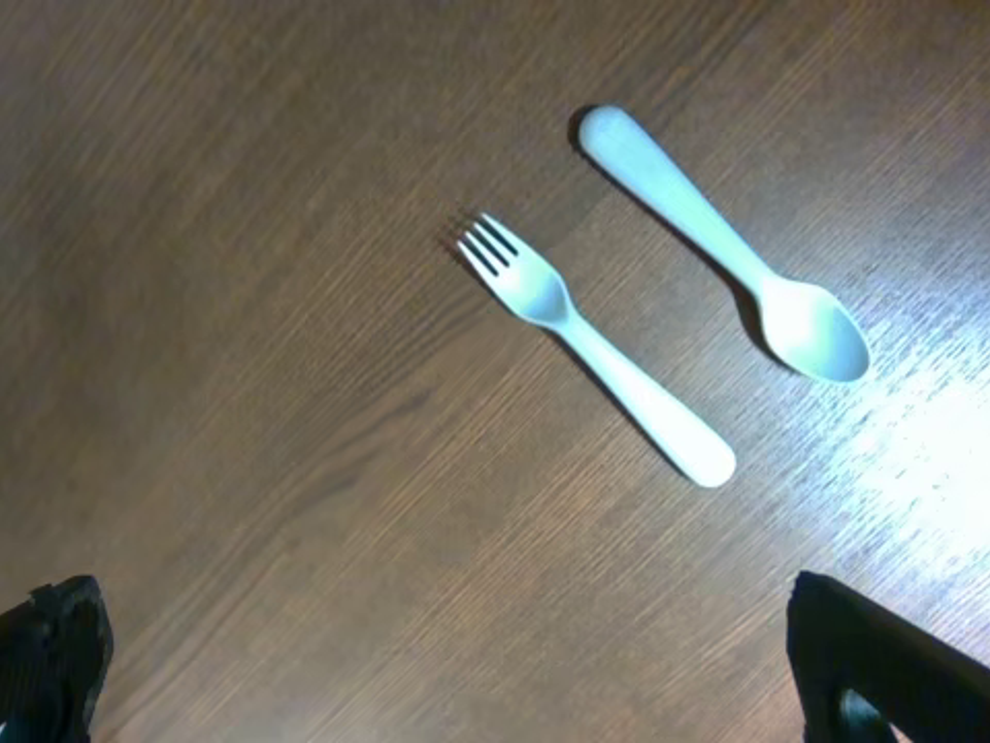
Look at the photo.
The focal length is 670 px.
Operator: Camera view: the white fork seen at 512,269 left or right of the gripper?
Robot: right
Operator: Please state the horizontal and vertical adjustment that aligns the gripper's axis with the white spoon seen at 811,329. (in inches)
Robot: Aligning the claw with the white spoon seen at 811,329 in the end effector's frame takes 6.4 inches right and 1.3 inches down.
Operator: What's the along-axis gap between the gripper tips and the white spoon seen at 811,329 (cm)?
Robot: 19.7 centimetres or so.
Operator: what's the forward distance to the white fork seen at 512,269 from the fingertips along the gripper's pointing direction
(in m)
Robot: Approximately 0.214 metres.
